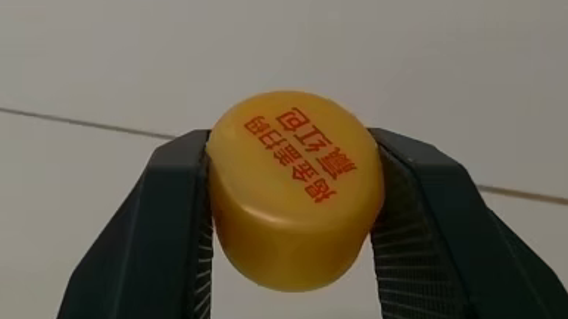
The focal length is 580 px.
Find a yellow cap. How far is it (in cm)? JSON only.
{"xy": [295, 177], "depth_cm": 8.1}
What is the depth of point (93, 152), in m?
0.287
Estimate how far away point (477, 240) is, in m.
0.066
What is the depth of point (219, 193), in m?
0.082
